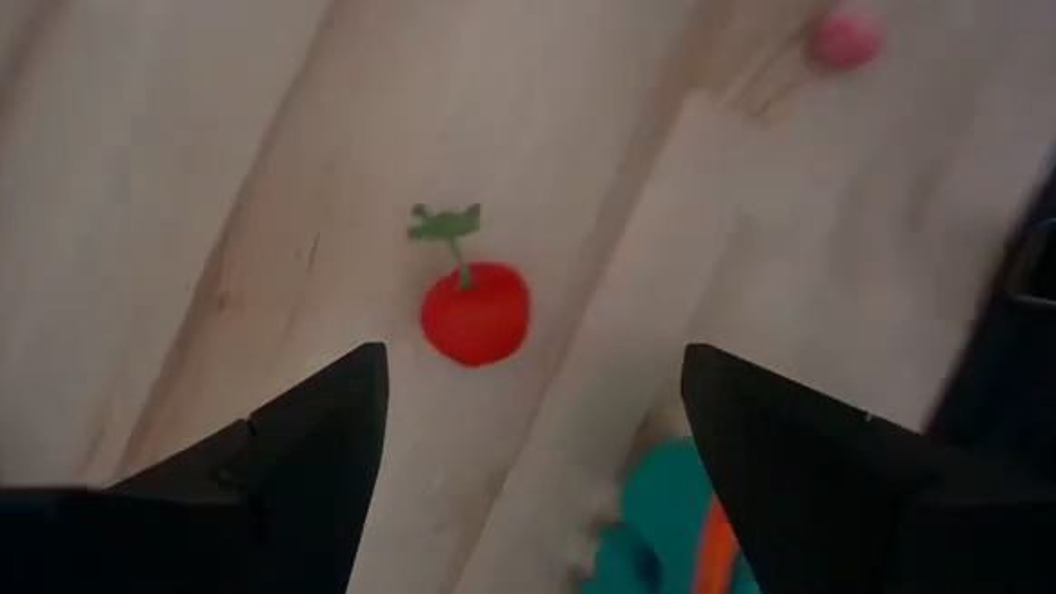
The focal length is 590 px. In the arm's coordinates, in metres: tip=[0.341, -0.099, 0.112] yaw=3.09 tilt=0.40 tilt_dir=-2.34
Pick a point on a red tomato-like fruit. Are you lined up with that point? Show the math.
Red tomato-like fruit: pixel (473, 316)
Spot straight below the gripper: (440, 316)
Offset right in the image ≈ 0.011 m
Offset up in the image ≈ 0.001 m
Image right, in the arm's axes = (cos(yaw), sin(yaw)) = (cos(3.09), sin(3.09)) = (-0.999, 0.052)
Image up, in the arm's axes = (-sin(yaw), cos(yaw)) = (-0.052, -0.999)
Move = offset right * image right + offset up * image up = 0.011 * (-0.999, 0.052) + 0.001 * (-0.052, -0.999) = (-0.011, 0.000) m
Goal = tip + move = (0.341, -0.099) + (-0.011, 0.000) = (0.330, -0.099) m
Distance to move = sqrt((-0.011)^2 + 0.000^2) = 0.011 m
Lined up (within 0.02 m)? 0.011 < 0.02, so yes
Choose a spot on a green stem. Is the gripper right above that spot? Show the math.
Green stem: pixel (466, 271)
Spot straight below the gripper: (440, 316)
Offset right in the image ≈ 0.010 m
Offset up in the image ≈ 0.016 m
Image right, in the arm's axes = (cos(yaw), sin(yaw)) = (cos(3.09), sin(3.09)) = (-0.999, 0.052)
Image up, in the arm's axes = (-sin(yaw), cos(yaw)) = (-0.052, -0.999)
Move = offset right * image right + offset up * image up = 0.010 * (-0.999, 0.052) + 0.016 * (-0.052, -0.999) = (-0.011, -0.015) m
Goal = tip + move = (0.341, -0.099) + (-0.011, -0.015) = (0.330, -0.114) m
Distance to move = sqrt((-0.011)^2 + (-0.015)^2) = 0.019 m
Lined up (within 0.02 m)? 0.019 < 0.02, so yes
